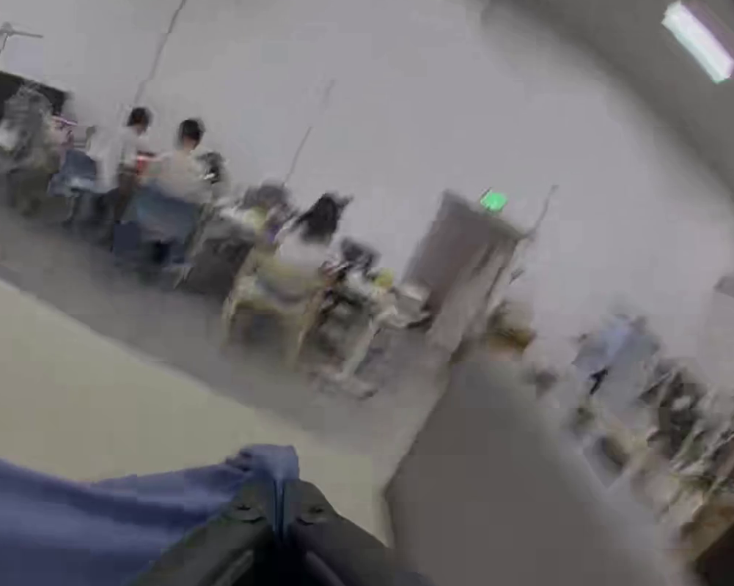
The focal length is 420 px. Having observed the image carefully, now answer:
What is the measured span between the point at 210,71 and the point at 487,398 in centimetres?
583.2

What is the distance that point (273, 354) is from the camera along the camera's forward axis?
306.9 cm

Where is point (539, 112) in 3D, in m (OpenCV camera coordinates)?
(2.708, -2.701, 5.740)

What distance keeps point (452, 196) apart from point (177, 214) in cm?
419.2

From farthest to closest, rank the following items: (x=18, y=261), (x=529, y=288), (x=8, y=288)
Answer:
(x=529, y=288)
(x=18, y=261)
(x=8, y=288)

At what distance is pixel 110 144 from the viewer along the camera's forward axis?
277.7cm

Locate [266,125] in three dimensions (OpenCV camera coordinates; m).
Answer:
(-1.300, -2.325, 5.344)

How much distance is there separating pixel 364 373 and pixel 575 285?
4.45 meters

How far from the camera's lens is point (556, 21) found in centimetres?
538.4

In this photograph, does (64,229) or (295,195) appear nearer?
(64,229)

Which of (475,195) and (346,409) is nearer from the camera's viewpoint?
(346,409)

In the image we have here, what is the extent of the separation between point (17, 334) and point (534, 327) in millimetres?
6746

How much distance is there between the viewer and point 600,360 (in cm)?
425.0

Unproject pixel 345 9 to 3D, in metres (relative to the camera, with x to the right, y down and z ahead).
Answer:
(-0.106, -4.035, 5.105)

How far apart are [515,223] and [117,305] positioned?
5.46m

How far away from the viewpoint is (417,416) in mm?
3433

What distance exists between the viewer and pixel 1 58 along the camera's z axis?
4.41 m

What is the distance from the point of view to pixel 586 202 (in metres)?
6.14

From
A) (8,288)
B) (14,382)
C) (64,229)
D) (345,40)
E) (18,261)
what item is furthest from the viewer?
(345,40)

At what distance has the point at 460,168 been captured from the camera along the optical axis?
580.6 centimetres

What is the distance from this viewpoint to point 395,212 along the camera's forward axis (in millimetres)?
5828

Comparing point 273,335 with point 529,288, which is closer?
point 273,335

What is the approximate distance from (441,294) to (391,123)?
2784 mm
